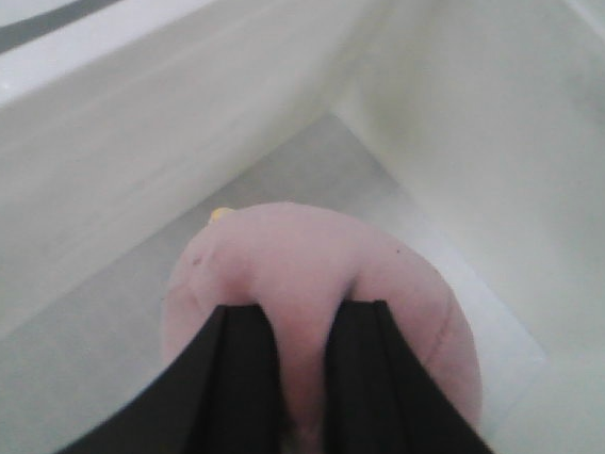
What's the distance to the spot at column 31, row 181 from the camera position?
About 16.7cm

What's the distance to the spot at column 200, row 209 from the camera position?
About 37.0cm

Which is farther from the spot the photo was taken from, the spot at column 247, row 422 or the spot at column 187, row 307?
The spot at column 187, row 307

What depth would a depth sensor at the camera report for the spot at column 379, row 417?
About 7.8cm

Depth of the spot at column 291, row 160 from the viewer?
About 39.9cm

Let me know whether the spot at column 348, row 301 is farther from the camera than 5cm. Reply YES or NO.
YES

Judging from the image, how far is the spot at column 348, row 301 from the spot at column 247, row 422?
About 3.8cm

